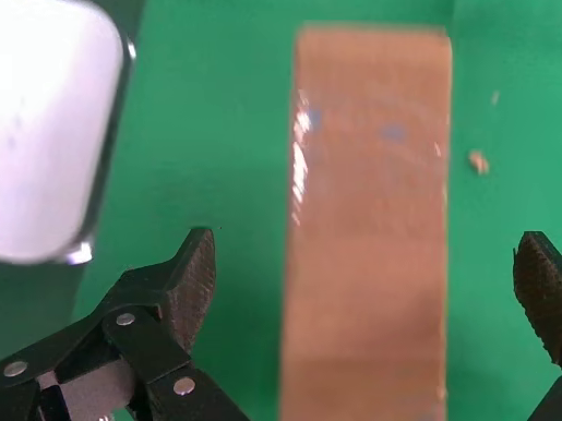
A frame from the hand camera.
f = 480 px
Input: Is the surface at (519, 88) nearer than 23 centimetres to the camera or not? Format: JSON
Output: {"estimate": false}
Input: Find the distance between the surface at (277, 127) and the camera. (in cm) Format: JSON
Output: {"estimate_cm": 45.1}
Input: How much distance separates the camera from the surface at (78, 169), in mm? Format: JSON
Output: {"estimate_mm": 478}
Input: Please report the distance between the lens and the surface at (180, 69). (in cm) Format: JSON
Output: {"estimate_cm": 47.3}
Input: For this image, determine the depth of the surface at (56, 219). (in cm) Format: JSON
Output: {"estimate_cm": 47.6}
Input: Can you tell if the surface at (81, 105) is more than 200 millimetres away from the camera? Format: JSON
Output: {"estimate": true}
